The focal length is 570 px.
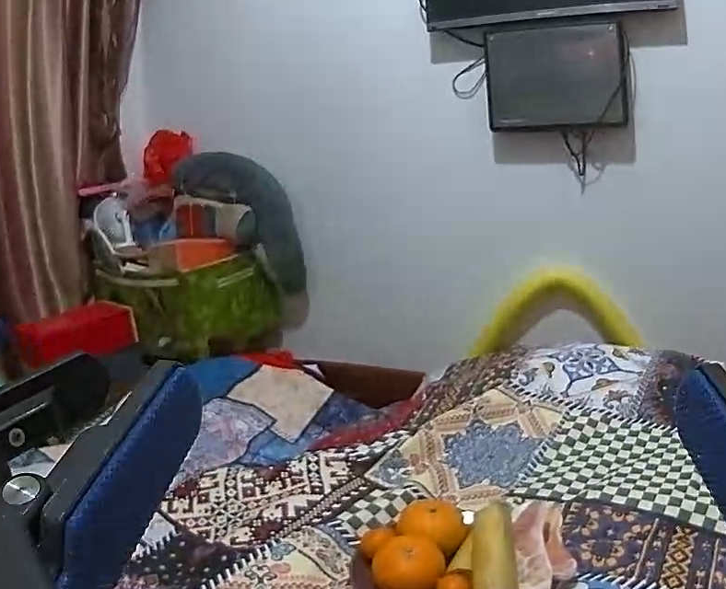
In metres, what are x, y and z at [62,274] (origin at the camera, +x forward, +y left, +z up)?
(1.854, 1.086, 0.036)

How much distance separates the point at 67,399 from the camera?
0.460 feet

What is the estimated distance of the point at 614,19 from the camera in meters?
1.276

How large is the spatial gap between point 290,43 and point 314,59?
0.396 ft

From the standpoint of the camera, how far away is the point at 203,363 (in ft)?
4.455

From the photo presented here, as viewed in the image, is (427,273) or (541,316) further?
(427,273)

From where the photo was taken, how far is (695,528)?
47.9cm

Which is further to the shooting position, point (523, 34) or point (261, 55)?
point (261, 55)

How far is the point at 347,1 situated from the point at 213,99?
0.680 metres

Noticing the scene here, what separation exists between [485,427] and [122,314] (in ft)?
3.122

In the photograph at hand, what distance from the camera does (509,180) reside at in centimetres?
161.1

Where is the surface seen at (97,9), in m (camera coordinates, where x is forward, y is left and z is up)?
(1.919, 1.117, 1.092)

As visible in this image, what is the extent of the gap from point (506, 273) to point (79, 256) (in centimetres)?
151.8

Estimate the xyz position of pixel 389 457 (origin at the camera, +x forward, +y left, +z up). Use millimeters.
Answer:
(692, -29, -204)

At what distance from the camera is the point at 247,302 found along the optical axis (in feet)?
6.392

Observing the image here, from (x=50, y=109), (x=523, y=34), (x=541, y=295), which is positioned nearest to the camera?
(x=523, y=34)

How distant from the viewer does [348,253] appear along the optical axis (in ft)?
6.365

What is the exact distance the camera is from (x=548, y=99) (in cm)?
141.5

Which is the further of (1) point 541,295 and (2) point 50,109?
(2) point 50,109

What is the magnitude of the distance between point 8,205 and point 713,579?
6.924 feet

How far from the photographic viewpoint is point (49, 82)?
5.796ft

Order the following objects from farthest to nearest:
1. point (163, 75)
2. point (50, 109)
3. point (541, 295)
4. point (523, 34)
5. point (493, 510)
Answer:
point (163, 75)
point (50, 109)
point (541, 295)
point (523, 34)
point (493, 510)

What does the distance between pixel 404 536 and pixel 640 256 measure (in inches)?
50.84
